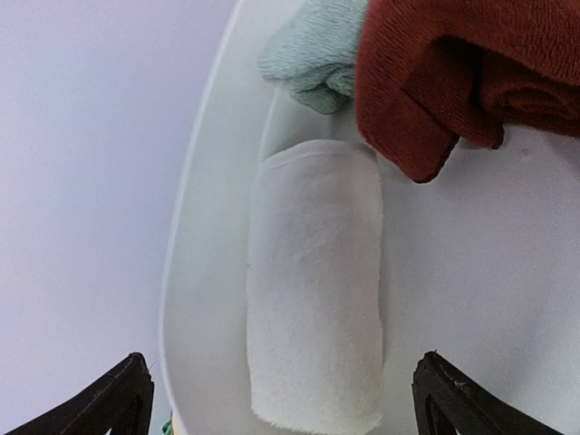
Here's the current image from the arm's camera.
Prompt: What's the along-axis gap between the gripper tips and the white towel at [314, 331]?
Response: Roughly 2.6 centimetres

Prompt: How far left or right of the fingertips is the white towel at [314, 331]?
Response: Right 1.3 centimetres

